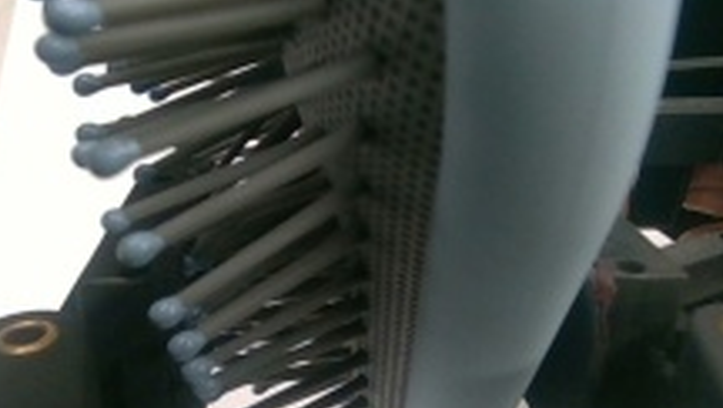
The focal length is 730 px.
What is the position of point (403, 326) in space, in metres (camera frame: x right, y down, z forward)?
(0.004, 0.013, 0.079)

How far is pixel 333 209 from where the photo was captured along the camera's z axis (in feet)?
0.25

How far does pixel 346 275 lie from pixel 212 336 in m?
0.02

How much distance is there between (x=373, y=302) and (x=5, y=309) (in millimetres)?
215

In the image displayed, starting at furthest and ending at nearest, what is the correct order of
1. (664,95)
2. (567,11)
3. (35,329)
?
(664,95) > (35,329) > (567,11)

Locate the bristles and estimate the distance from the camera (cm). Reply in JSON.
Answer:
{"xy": [242, 198], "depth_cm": 7.1}

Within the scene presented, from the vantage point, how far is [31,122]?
1.134 feet

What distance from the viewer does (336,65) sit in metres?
0.07

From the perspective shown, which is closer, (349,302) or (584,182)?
(584,182)

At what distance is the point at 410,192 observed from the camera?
0.224ft

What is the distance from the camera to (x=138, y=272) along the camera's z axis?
8.2 centimetres

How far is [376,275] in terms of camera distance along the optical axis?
7.9 cm

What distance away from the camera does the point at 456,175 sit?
0.204 feet

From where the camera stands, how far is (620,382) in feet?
0.29

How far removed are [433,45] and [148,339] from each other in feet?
0.15

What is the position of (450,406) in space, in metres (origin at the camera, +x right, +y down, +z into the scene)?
(0.011, 0.024, 0.086)

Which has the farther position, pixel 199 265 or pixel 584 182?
pixel 199 265

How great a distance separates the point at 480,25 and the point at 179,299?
0.133 feet
